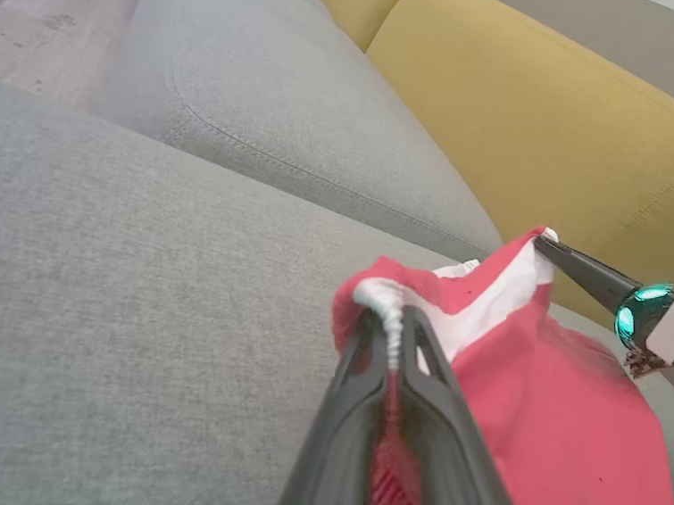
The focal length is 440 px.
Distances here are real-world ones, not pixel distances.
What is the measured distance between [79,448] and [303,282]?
0.418 feet

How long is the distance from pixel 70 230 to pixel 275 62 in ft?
1.646

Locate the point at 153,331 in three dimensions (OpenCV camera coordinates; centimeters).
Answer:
(-6.2, 2.7, 15.5)

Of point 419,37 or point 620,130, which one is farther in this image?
point 419,37

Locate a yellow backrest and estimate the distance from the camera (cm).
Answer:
(536, 109), 80.2 cm

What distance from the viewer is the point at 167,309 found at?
166mm

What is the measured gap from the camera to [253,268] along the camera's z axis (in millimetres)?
214

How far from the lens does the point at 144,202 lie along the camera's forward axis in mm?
212

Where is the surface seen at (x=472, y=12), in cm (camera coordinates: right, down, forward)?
(33.7, -59.7, 108.8)

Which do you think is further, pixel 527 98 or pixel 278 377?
pixel 527 98

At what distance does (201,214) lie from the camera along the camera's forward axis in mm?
231

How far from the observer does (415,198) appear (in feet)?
1.873

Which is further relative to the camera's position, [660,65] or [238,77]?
[660,65]

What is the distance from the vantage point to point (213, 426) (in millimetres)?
138

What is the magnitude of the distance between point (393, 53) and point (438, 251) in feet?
3.077

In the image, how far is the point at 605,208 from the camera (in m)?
0.635

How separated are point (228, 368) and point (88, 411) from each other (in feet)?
0.151

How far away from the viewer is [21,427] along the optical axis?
113mm
